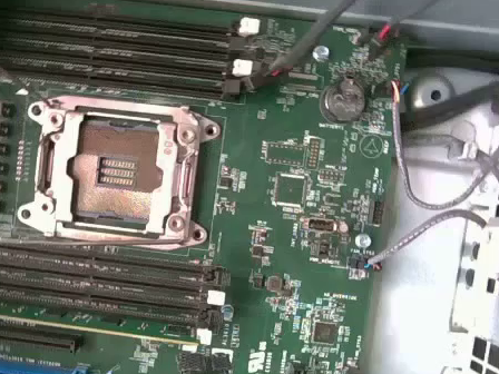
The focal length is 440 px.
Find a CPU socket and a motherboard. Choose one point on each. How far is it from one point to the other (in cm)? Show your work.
CPU socket: pixel (117, 160), depth ≈ 24.1 cm
Motherboard: pixel (86, 210), depth ≈ 24.1 cm
Gap in the image plane ≈ 3.2 cm
Depth gap = 24.1 − 24.1 = 0.0 cm
Straight-line distance = √(gap in the image plane² + depth gap²) = √(3.2² + 0.0²) = 3.2 cm
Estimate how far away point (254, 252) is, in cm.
24.2
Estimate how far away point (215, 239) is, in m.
0.24
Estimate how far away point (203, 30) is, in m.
0.24
